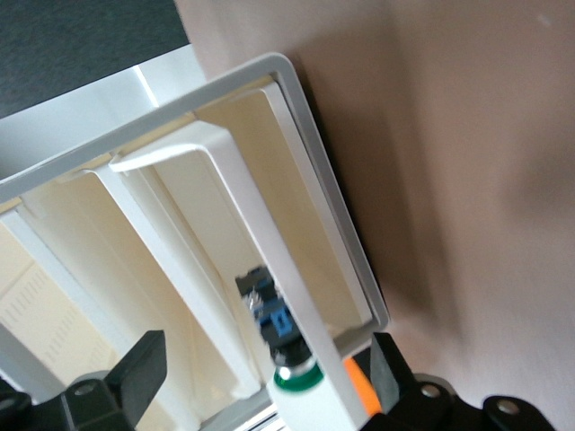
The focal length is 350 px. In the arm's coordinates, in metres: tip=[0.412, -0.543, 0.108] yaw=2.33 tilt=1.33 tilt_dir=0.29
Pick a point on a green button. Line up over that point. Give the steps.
Green button: at (289, 368)
Where the gripper would land: (458, 238)
Gap right in the image ≈ 0.010 m (as if seen from straight overhead; perspective puts the point's pixel left of the landing spot)
Gap up in the image ≈ -0.059 m
Image right, in the arm's axes = (cos(yaw), sin(yaw)) = (cos(2.33), sin(2.33)) = (-0.688, 0.725)
Image up, in the arm's axes = (-sin(yaw), cos(yaw)) = (-0.725, -0.688)
Move = gap right × image right + gap up × image up = 0.010 × (-0.688, 0.725) + (-0.059) × (-0.725, -0.688) = (0.036, 0.048) m
New position = tip + move = (0.412, -0.543) + (0.036, 0.048) = (0.448, -0.495) m
Distance to move = √(0.036² + 0.048²) = 0.060 m
Lined up before moving (within 0.02 m)? 0.060 ≥ 0.02, so no
